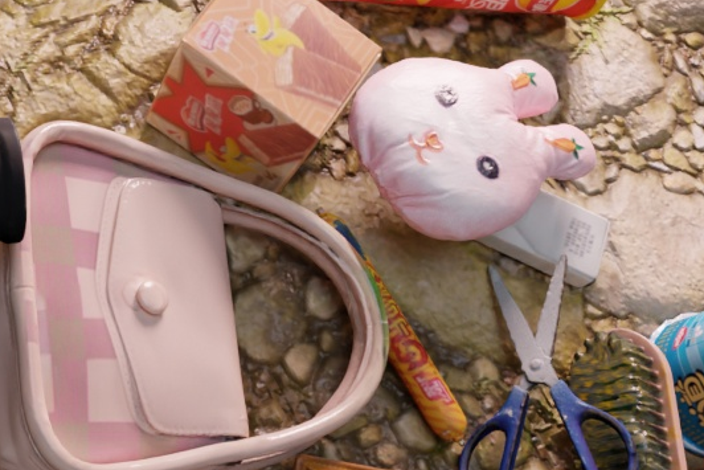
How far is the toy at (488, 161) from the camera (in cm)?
73.3
